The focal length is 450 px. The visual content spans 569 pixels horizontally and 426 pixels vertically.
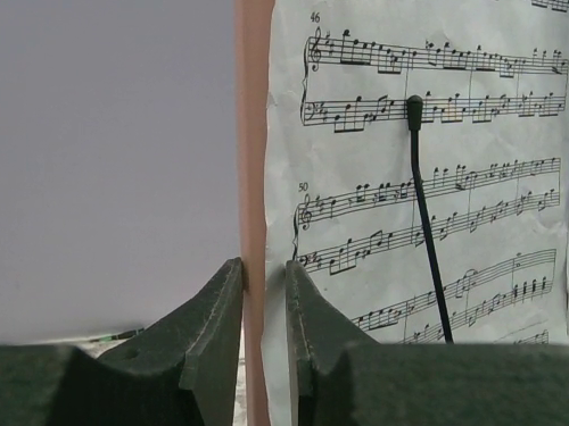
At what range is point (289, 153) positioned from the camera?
5.89 inches

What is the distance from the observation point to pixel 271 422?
16.4 cm

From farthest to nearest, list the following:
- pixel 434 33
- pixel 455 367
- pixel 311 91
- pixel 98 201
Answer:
pixel 98 201 > pixel 434 33 > pixel 311 91 > pixel 455 367

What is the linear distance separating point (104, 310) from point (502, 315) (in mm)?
694

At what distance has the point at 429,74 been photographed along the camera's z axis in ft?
0.597

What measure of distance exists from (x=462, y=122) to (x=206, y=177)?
1.748 feet

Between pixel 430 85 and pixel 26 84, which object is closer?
pixel 430 85

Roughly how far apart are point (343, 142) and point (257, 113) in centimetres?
3.8

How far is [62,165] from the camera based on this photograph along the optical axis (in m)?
0.613

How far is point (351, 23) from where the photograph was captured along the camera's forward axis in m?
0.155

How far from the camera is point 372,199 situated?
0.582 feet

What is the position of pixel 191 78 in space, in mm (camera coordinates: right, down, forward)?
(-126, -182, 605)

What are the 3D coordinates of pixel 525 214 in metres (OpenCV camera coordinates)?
(0.135, 0.001, 0.248)

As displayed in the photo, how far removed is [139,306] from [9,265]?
0.719 ft

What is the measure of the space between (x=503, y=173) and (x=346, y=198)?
0.107m

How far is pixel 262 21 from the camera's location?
134 mm

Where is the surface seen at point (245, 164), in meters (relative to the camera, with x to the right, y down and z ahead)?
(-0.012, -0.015, 0.141)

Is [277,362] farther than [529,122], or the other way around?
[529,122]

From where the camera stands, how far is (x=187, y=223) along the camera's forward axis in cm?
72.9

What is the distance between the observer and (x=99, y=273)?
73.1 cm

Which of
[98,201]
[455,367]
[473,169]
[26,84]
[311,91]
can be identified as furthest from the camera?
[98,201]

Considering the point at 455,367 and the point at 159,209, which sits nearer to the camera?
the point at 455,367

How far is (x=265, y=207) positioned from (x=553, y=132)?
0.196m
